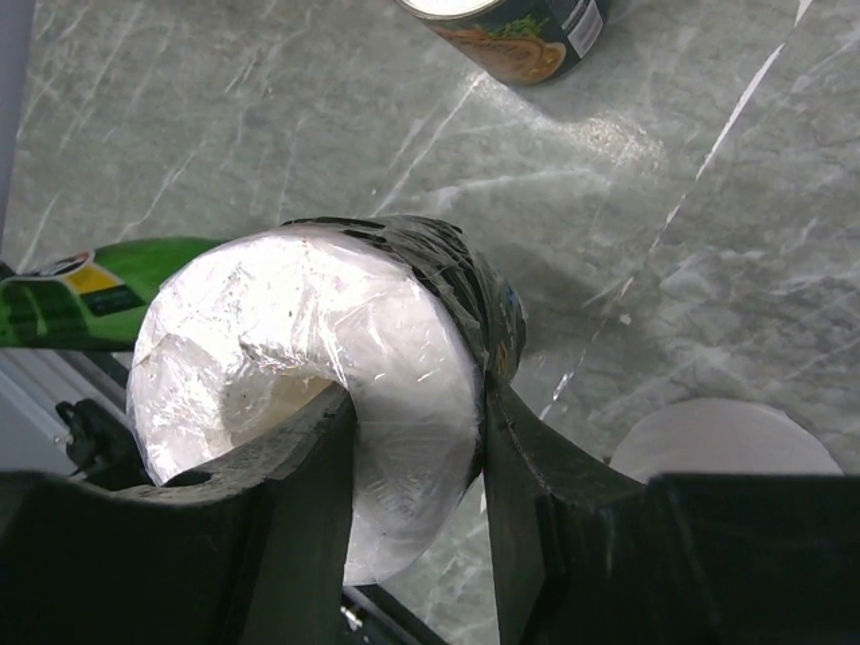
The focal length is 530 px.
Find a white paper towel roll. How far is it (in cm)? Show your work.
Position in the image: (290, 309)
Opposite edges: (154, 304), (467, 474)
Size in the image = √((467 - 154)² + (474 - 304)²) = 356 px
True size ≈ 9.5 cm
Depth = focal length · true size / size in the image = 530 · 9.5 / 356 = 14.1 cm
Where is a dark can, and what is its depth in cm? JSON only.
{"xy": [527, 40], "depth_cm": 21.0}
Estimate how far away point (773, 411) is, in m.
0.248
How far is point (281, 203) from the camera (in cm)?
35.4
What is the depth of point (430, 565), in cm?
35.6
